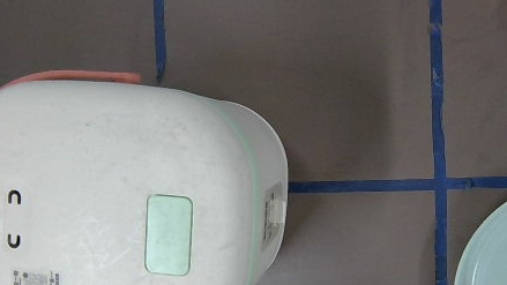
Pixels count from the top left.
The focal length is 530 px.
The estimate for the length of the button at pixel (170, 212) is 0.045 meters.
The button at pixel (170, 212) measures 0.025 meters across.
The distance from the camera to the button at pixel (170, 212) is 0.299 meters.
